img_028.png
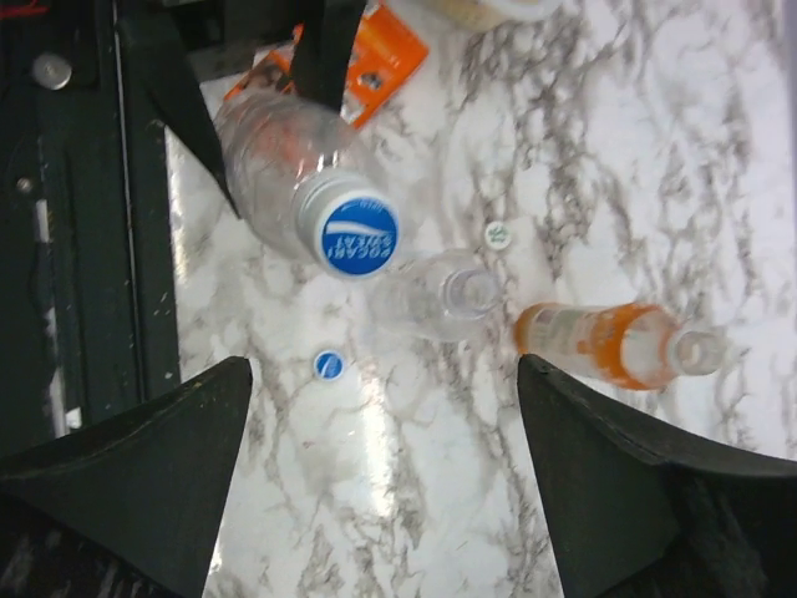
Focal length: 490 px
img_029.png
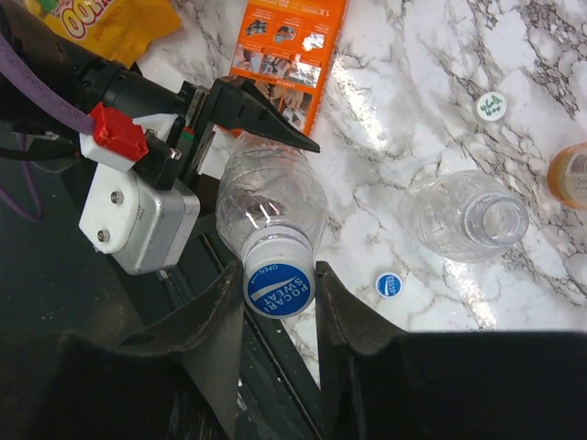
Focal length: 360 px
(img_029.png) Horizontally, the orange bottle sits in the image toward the right.
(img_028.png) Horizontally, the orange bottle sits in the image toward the right.
